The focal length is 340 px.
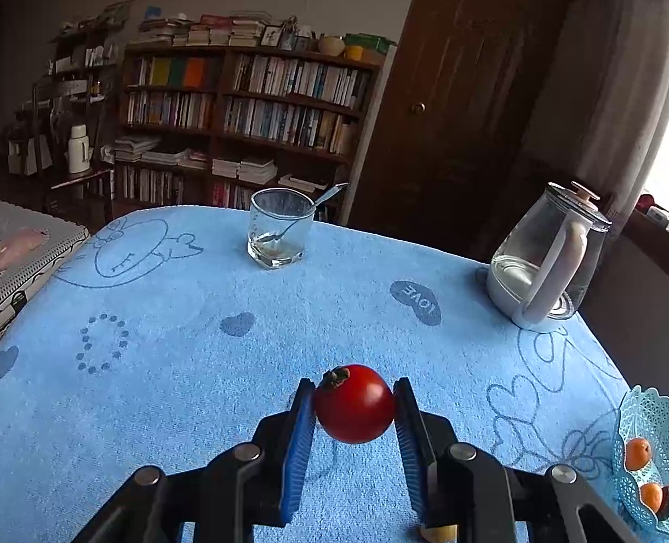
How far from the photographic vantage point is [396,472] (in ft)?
0.692

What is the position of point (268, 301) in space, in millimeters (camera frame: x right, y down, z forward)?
(-67, 30, 337)

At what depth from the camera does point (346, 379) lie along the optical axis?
11.2 centimetres

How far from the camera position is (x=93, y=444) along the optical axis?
0.164 meters

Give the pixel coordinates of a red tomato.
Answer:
[354, 404]

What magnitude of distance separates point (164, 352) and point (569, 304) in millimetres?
498

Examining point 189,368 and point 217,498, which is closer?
point 217,498

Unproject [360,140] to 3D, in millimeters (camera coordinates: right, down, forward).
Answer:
(130, -705, 1709)

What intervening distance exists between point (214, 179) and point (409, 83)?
1241 mm

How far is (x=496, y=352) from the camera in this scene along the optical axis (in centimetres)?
34.6

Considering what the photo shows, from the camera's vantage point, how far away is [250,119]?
5.664ft

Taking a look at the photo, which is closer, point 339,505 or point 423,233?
point 339,505

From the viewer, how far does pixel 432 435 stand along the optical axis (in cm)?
8.0

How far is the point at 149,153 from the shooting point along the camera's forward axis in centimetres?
188.5

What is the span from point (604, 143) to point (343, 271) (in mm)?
1201

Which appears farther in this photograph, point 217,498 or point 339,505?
point 339,505

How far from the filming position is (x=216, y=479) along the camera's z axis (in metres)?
0.061

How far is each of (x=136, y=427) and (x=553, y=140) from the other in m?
1.671
